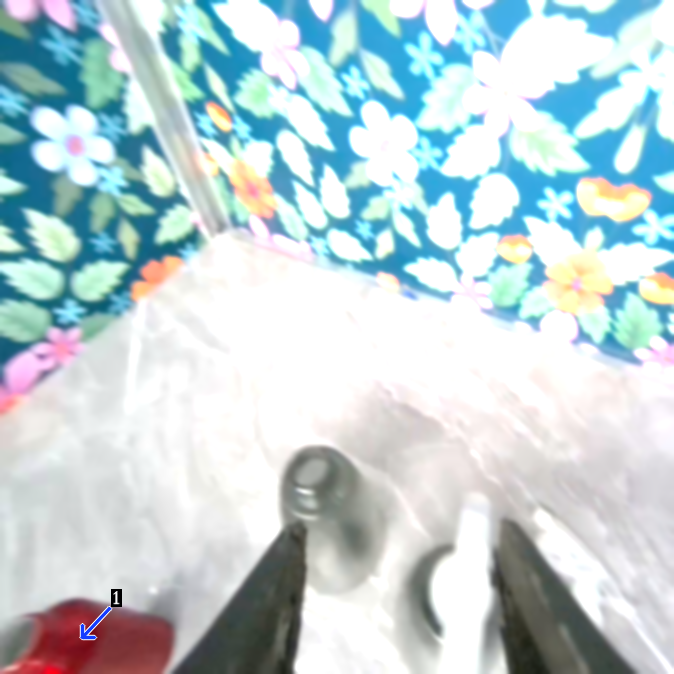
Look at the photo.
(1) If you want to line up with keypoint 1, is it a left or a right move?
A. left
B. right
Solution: A
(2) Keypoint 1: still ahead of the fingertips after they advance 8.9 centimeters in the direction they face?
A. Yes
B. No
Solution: B
